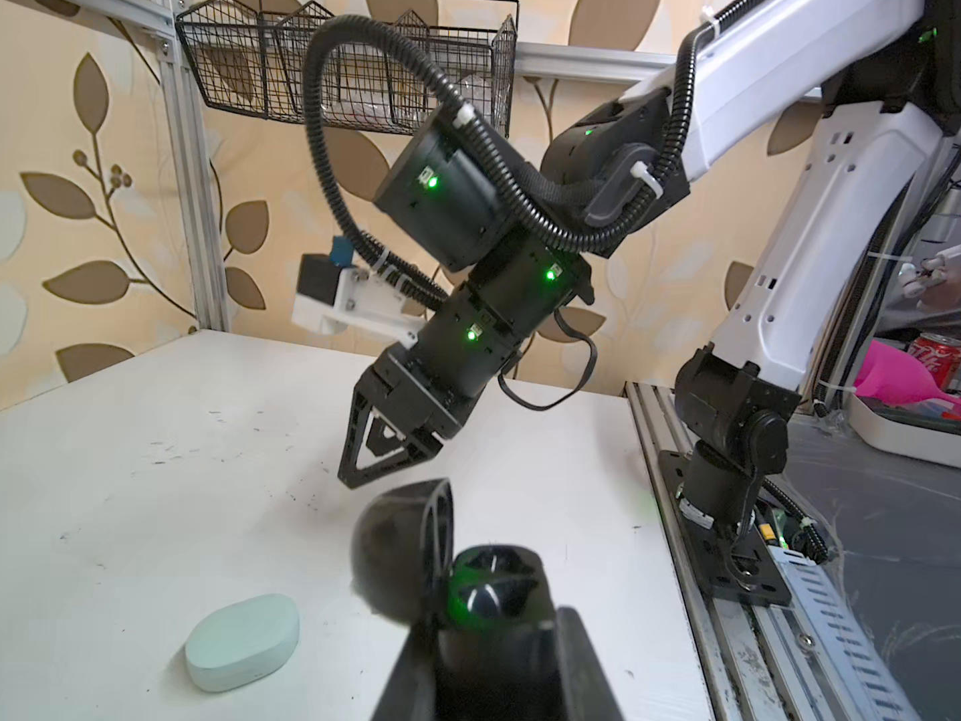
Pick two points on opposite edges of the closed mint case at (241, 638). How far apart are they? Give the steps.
Physical span ≈ 4.4 cm
Edges: (229, 606), (257, 679)
Span in the image = √((257 - 229)² + (679 - 606)²) = 78 px
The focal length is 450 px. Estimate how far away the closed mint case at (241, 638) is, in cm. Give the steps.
Depth = focal length · physical span / span in the image = 450 · 4.4 / 78 = 25.4 cm
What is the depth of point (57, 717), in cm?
23.8
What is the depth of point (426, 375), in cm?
28.5
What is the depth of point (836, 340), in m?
0.66
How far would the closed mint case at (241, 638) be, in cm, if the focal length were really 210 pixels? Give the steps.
Depth = focal length · physical span / span in the image = 210 · 4.4 / 78 = 11.8 cm
